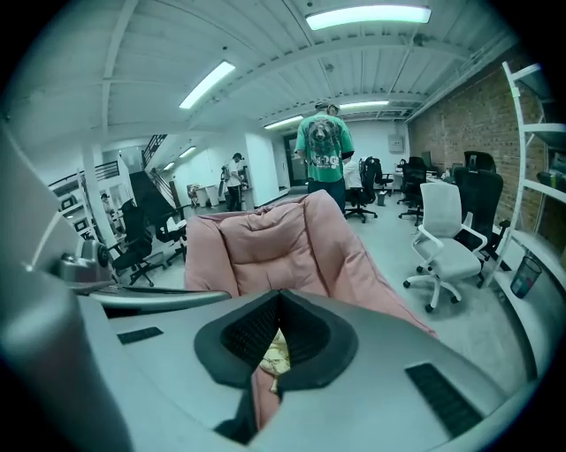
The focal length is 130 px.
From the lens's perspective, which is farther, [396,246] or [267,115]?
[267,115]

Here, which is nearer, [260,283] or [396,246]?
[260,283]

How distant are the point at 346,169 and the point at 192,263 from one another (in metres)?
2.504

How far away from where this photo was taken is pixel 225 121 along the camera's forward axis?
3307 millimetres

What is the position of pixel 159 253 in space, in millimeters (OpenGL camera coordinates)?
(-2300, -600, -2011)

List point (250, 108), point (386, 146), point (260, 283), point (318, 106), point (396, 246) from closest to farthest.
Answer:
point (260, 283), point (318, 106), point (396, 246), point (250, 108), point (386, 146)

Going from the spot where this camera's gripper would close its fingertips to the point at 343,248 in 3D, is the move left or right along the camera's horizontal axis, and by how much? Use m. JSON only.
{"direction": "right", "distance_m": 0.243}

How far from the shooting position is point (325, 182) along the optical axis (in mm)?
1193

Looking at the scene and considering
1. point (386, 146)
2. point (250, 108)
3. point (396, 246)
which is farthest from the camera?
point (386, 146)

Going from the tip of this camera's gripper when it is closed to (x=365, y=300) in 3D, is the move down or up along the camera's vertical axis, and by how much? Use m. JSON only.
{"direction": "down", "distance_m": 0.189}

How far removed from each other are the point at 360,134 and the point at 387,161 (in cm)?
126.6

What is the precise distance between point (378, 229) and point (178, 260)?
3.388m

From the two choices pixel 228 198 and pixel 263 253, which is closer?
pixel 263 253

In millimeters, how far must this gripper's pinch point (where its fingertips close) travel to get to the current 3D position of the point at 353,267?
426

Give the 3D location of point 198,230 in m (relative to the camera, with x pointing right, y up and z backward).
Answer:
(-0.305, -0.032, -0.455)

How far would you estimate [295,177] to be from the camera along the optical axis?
5596 millimetres

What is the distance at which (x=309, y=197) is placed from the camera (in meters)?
0.612

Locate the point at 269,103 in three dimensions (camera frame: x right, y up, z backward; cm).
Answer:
(-28.7, 308.7, -280.1)

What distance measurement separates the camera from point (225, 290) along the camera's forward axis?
0.415 meters

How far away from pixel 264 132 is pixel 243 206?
274.5cm

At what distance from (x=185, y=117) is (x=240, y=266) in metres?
4.061

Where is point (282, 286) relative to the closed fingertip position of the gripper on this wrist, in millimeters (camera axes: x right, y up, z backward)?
(16, -209, -409)

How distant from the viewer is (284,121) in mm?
3221

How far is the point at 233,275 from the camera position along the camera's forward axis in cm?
47.8

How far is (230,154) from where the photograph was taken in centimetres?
386.6

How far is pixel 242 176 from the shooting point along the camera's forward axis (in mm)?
3752

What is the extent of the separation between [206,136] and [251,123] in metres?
1.769
